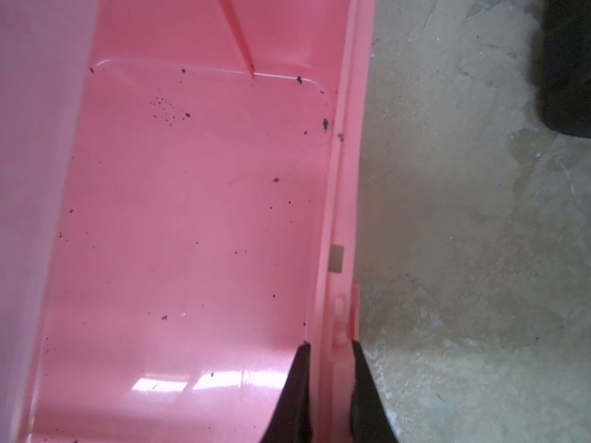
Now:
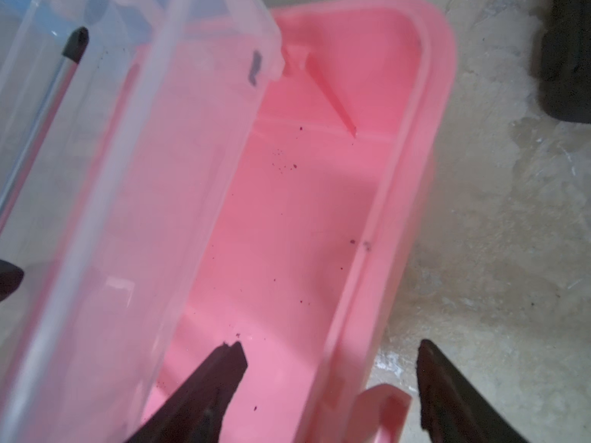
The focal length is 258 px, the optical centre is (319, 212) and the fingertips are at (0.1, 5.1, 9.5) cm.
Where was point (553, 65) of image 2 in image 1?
[561, 71]
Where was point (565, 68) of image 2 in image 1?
[577, 77]
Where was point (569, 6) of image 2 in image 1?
[577, 4]
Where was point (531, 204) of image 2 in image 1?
[533, 227]
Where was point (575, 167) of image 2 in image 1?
[574, 185]
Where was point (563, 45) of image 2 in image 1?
[575, 49]
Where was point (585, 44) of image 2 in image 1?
out of view
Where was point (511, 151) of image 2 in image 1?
[511, 167]
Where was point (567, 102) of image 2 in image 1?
[577, 115]
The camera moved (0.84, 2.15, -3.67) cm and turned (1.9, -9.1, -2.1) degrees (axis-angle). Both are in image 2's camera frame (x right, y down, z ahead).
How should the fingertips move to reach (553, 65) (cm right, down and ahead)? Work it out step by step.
Same point in image 1: (561, 71)
Lens distortion: small
Without the rotation = (561, 71) rotated by (-1.9, 9.1, 2.1) degrees = (652, 68)
Shift in x = 652 - 553 = 99 px
Pixels from centre = 652 - 319 = 333 px
Depth = (focal length * move right - pixels from centre * move ahead) / shift = (258 * 0.84 - 333 * (-3.67)) / 99 = (216.72 - (-1222.11)) / 99 = 1438.83 / 99 = 14.5 cm
Right of the camera ≈ 13.2 cm
Down from the camera ≈ -7.8 cm
From the fingertips = (right, down, depth) - fingertips = (13.2, -7.8, 14.5) - (0.1, 5.1, 9.5) = (13.1, -12.9, 5.0) cm
Between the fingers? no
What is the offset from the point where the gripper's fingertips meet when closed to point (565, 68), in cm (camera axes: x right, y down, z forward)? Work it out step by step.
Same point in image 1: (577, 77)
Lens distortion: small
Without the rotation = (577, 77) rotated by (-1.9, 9.1, 2.1) degrees = (675, 74)
Shift in x = 675 - 565 = 110 px
Pixels from centre = 675 - 319 = 356 px
Depth = (focal length * move right - pixels from centre * move ahead) / shift = (258 * 0.84 - 356 * (-3.67)) / 110 = (216.72 - (-1306.52)) / 110 = 1523.24 / 110 = 13.8 cm
Right of the camera ≈ 13.2 cm
Down from the camera ≈ -7.2 cm
From the fingertips = (right, down, depth) - fingertips = (13.2, -7.2, 13.8) - (0.1, 5.1, 9.5) = (13.1, -12.3, 4.3) cm
Between the fingers? no
